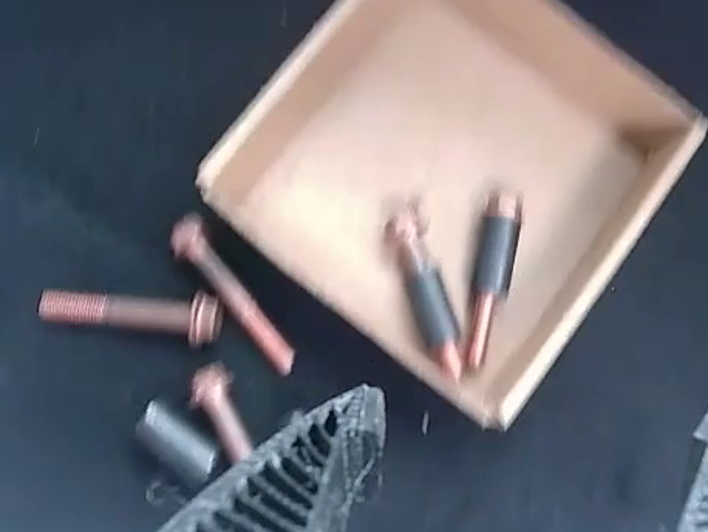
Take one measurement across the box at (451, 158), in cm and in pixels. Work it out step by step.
Actual span ≈ 15.7 cm
Edge pixels: (303, 41), (607, 282)
Apparent span = sqrt((607 - 303)^2 + (282 - 41)^2) = 388 px
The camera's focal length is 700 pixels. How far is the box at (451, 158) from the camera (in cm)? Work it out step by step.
Depth = focal length * actual span / apparent span = 700 * 15.7 / 388 = 28.3 cm
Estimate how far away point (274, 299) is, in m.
0.32
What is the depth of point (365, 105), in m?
0.32
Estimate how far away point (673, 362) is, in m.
0.33
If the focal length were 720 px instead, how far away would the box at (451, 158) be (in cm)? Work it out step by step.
Depth = focal length * actual span / apparent span = 720 * 15.7 / 388 = 29.1 cm
